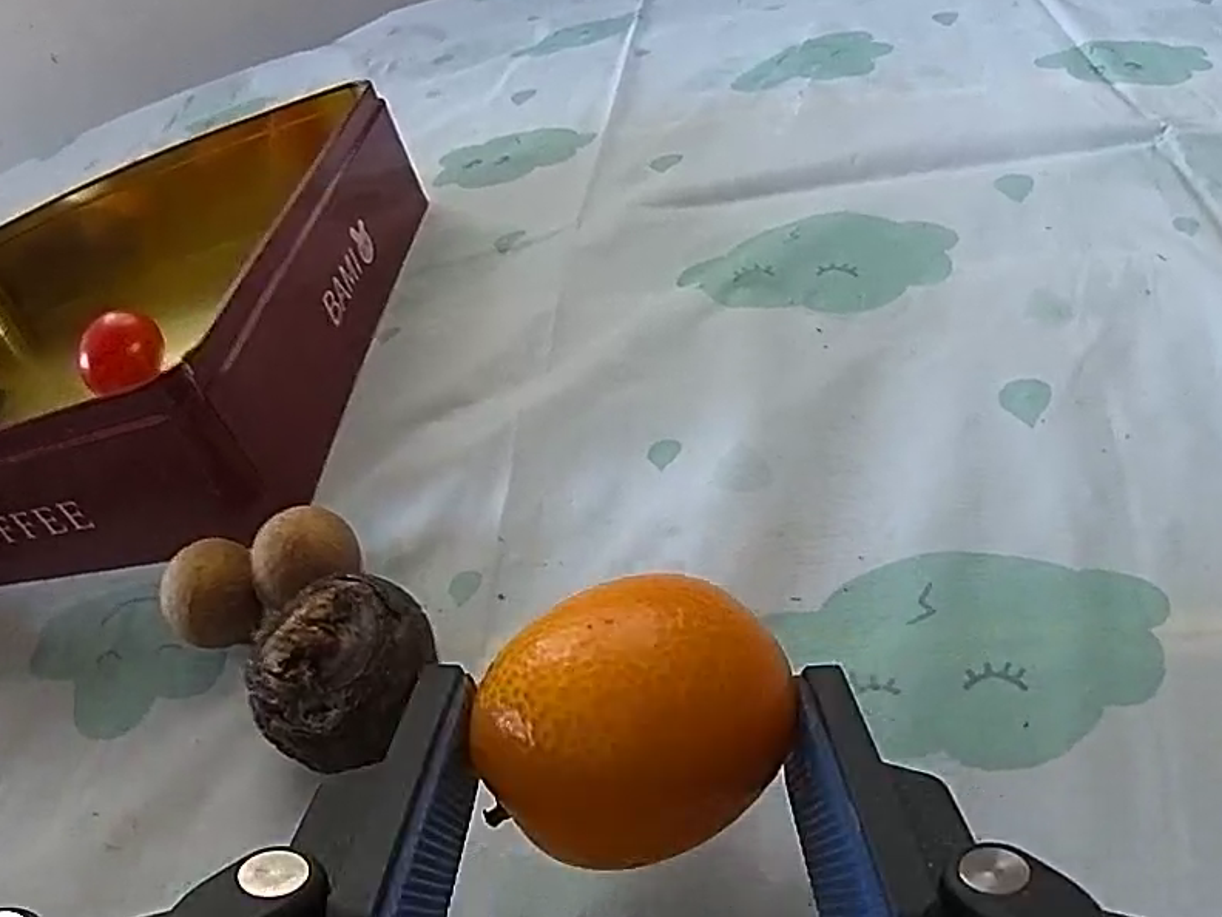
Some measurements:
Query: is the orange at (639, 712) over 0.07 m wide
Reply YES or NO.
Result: NO
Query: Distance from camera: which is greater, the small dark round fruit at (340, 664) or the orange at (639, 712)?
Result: small dark round fruit
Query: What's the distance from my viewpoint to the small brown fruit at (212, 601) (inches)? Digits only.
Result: 7.2
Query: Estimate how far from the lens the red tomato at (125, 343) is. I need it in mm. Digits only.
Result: 276
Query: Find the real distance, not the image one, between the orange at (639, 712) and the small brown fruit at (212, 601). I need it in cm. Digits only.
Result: 12.0
